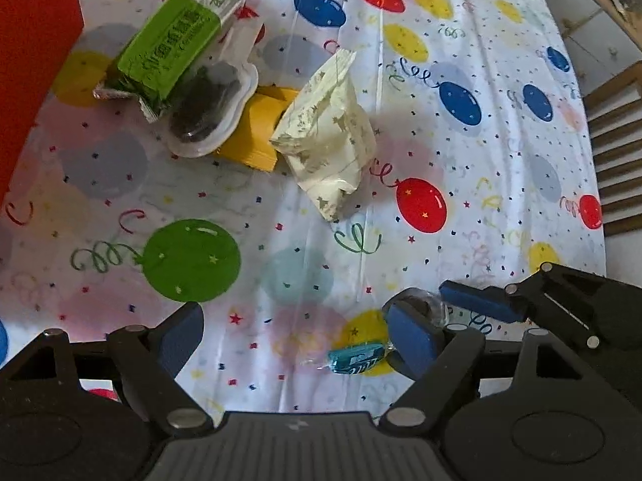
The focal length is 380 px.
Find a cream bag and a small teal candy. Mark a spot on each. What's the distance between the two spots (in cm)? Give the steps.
Cream bag: at (330, 131), depth ~ 17.2 cm
Small teal candy: at (353, 358), depth ~ 19.1 cm
Offset across the image ~ 11.7 cm
Depth offset = 19.1 - 17.2 = 1.9 cm
Straight-line distance = sqrt(offset across the image**2 + depth offset**2) = sqrt(11.7**2 + 1.9**2) = 11.9 cm
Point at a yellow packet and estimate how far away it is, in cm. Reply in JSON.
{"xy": [259, 131], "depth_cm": 19.1}
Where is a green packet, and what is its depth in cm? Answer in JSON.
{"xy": [171, 46], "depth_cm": 19.6}
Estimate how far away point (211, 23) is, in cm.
20.8
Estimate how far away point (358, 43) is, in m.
0.259
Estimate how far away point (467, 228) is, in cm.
24.8
